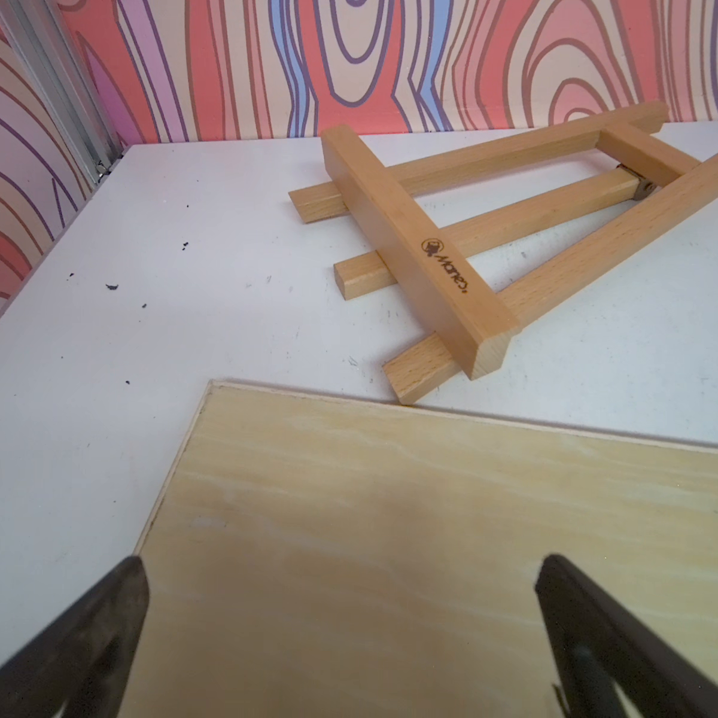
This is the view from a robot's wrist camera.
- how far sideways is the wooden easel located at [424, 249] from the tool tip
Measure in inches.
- Right by 1.6 in.
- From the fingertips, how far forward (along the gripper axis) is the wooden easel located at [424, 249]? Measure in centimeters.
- 13.1 cm.
